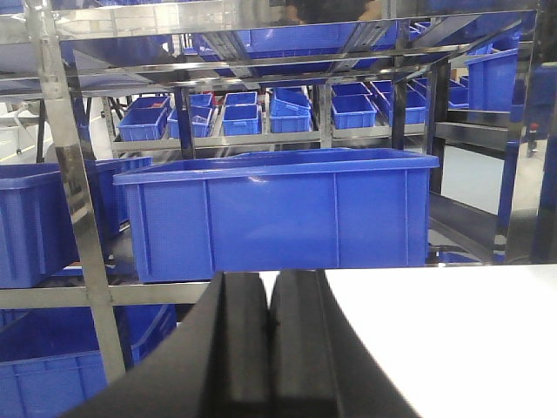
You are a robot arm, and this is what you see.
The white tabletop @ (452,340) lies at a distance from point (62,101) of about 57.4 cm.
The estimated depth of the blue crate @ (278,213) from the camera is 63.4 cm.
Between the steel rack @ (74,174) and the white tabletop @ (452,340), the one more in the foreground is the white tabletop.
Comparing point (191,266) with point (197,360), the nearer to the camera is point (197,360).
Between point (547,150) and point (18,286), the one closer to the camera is point (547,150).
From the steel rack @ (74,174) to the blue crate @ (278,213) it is 30.7 cm.
